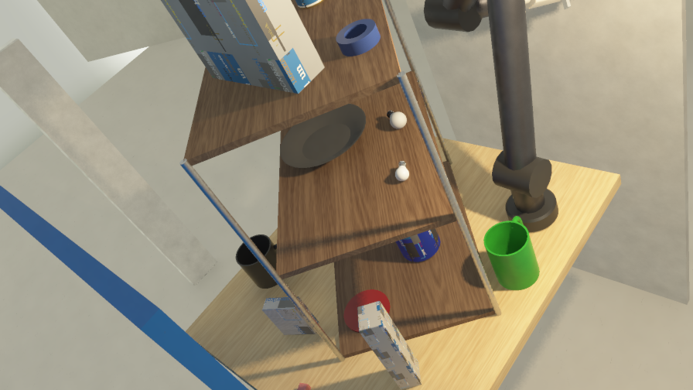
Q: How far from the camera would you say the spot at [367, 203] is?
A: 91.3 centimetres from the camera.
Q: Between the plate near [322, 137] and the bulb near [401, 172], which is at greater depth?
A: The plate is farther.
Q: does the spot at [294, 309] sit closer to the lens than the spot at [435, 35] does
A: yes
